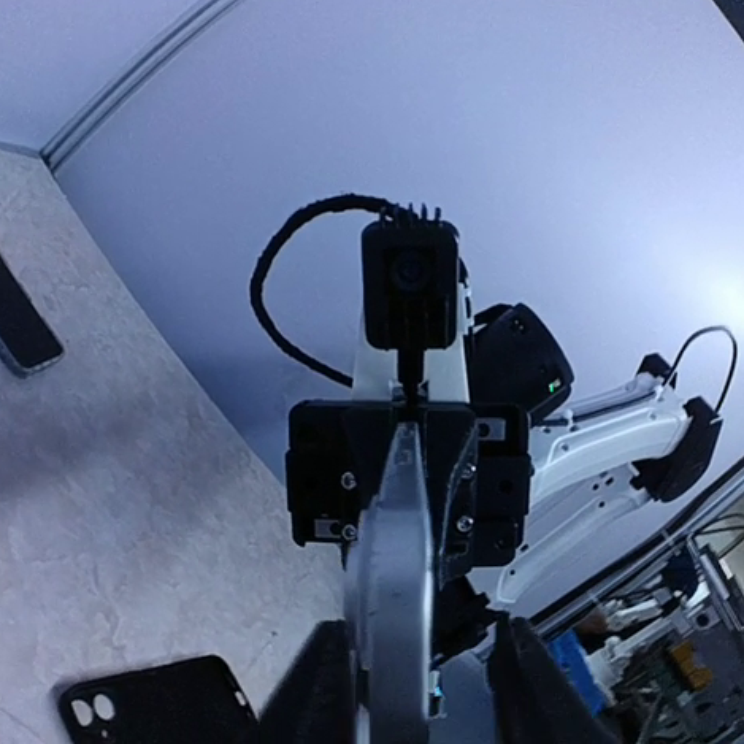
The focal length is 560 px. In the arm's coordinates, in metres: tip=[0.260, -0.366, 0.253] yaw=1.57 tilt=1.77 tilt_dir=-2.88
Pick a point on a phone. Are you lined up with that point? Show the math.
Phone: at (18, 332)
Where the gripper would land if lowered straight down: below the image
Offset right in the image ≈ -0.239 m
Offset up in the image ≈ 0.291 m
Image right, in the arm's axes = (cos(yaw), sin(yaw)) = (cos(1.57), sin(1.57)) = (0.001, 1.000)
Image up, in the arm's axes = (-sin(yaw), cos(yaw)) = (-1.000, 0.001)
Move = offset right × image right + offset up × image up = -0.239 × (0.001, 1.000) + 0.291 × (-1.000, 0.001) = (-0.291, -0.239) m
New position = tip + move = (0.260, -0.366) + (-0.291, -0.239) = (-0.031, -0.605) m
Length of the move = √((-0.291)² + (-0.239)²) = 0.377 m
Lined up (within 0.02 m)? 0.377 ≥ 0.02, so no
